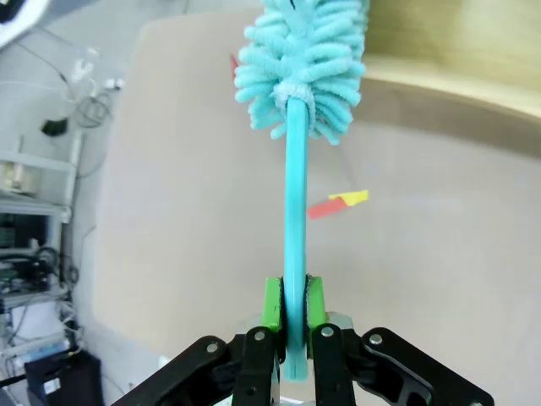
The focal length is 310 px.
300 millimetres — is the teal duster at 295,187 closer than that to the camera?
=> yes
camera to the spot at pixel 81,318 longer than camera to the spot at pixel 334,117?
=> yes
what is distance of the spot at pixel 243,276 to the camera
I need it in millimetres. A rough figure will do.
=> approx. 428 millimetres
What's the range from the camera to the spot at pixel 120,348 in millimetres? A rough figure will do.
=> approx. 1516 millimetres
Estimate the camera's range to the spot at pixel 52,77. I need it in millimetres. A rough figure will do.
=> approx. 1853 millimetres
Camera distance of the spot at pixel 183,136 in millimetres? A rough figure will do.
=> approx. 463 millimetres
distance from the spot at pixel 120,348 to the teal duster at 295,187 in millimetres? A rough figure will do.
=> approx. 1852 millimetres
